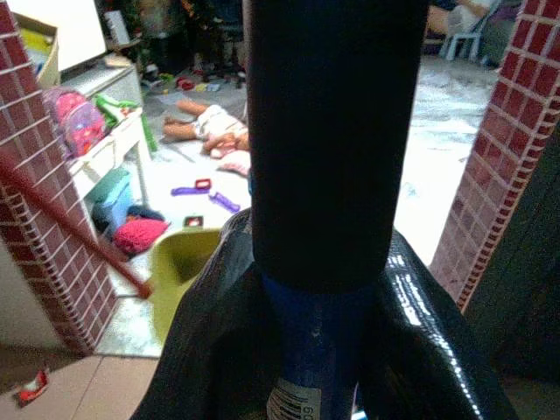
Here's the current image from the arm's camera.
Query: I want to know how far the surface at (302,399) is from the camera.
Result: It's about 0.072m away.
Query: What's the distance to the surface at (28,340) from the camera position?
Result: It's about 0.880m away.
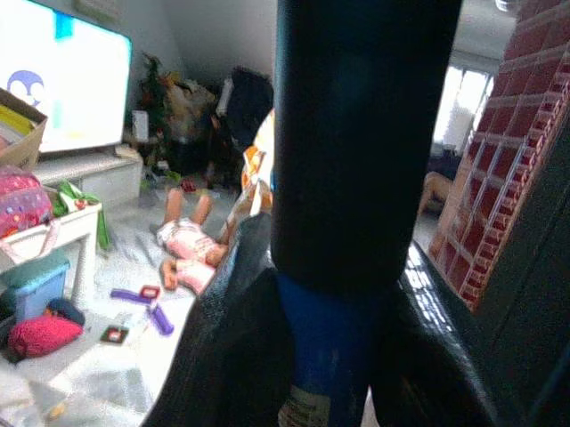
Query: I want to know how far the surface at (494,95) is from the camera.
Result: It's about 0.519m away.
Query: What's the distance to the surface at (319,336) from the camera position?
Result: It's about 0.061m away.
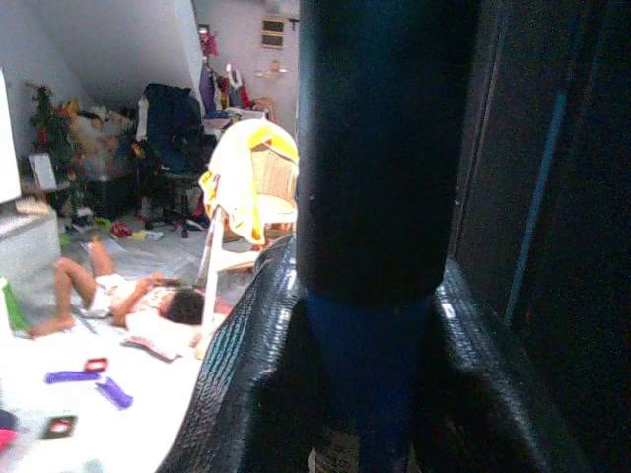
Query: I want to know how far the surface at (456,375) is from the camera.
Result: It's about 0.057m away.
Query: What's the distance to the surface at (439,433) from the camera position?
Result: It's about 0.060m away.
